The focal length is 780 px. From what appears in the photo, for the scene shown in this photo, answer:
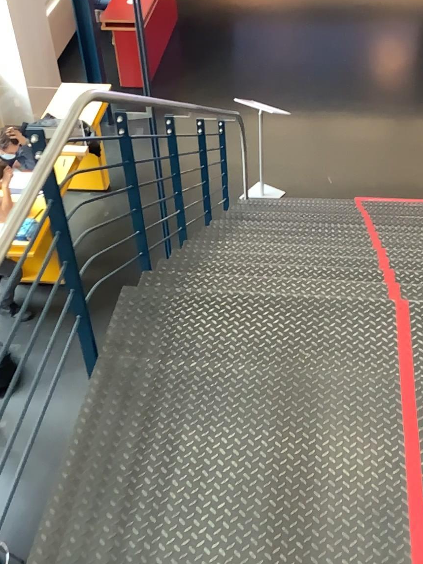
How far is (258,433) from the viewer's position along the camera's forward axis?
265cm

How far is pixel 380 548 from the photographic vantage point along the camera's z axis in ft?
7.59

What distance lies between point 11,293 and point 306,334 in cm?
117

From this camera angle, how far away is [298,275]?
11.3 ft

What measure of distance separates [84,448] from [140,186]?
1.45 metres

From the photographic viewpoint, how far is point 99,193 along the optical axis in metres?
2.98

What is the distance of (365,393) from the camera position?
2738 millimetres

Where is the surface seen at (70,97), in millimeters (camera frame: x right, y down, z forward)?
(-451, -586, 2481)

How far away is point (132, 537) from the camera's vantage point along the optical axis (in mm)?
2396

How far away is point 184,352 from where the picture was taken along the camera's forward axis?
2943mm

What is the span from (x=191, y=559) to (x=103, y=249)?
1.29m

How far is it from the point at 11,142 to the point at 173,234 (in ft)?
6.90

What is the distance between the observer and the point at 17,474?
2475 mm

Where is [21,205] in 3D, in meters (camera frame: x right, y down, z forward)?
(-0.50, -0.20, 2.06)

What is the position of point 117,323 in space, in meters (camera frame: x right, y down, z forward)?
(-0.37, 0.16, 3.14)

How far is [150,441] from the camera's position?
8.71ft
